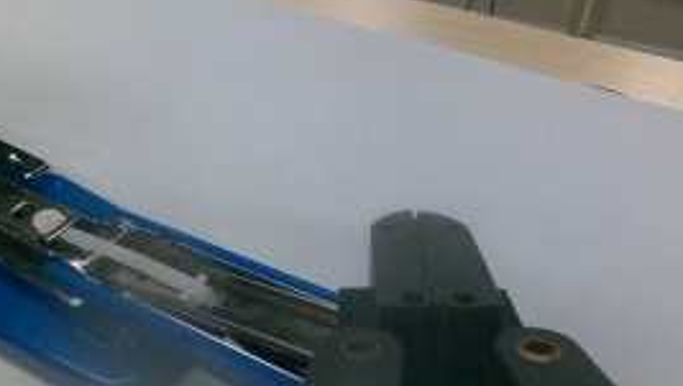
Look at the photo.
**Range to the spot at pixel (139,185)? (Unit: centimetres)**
Approximately 21.0 cm

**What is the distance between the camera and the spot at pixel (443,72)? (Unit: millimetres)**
Approximately 275 mm

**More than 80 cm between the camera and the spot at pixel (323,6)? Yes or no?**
No

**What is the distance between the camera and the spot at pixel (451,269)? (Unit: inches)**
Approximately 3.4 in

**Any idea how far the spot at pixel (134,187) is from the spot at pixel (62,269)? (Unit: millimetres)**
Approximately 72 mm

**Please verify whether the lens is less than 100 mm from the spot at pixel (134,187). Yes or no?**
No

